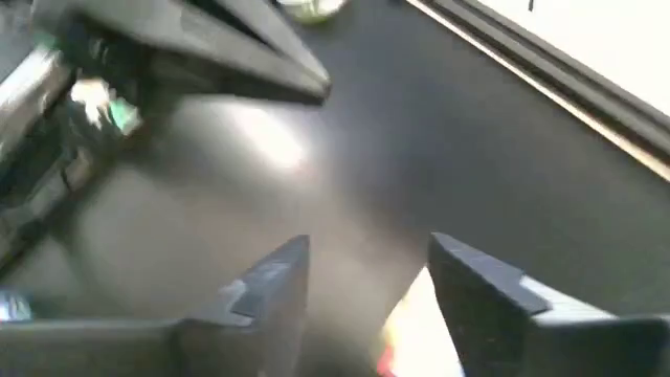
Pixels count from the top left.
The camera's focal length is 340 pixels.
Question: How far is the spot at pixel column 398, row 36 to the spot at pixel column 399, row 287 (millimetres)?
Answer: About 232 millimetres.

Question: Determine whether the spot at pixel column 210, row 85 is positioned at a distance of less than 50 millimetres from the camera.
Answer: Nope.

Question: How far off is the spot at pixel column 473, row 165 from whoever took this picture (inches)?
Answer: About 10.4 inches.

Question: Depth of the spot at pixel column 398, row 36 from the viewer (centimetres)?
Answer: About 32.5 centimetres.

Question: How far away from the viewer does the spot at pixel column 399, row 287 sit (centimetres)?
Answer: About 26.0 centimetres.

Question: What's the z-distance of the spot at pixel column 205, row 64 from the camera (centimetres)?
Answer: About 10.6 centimetres.

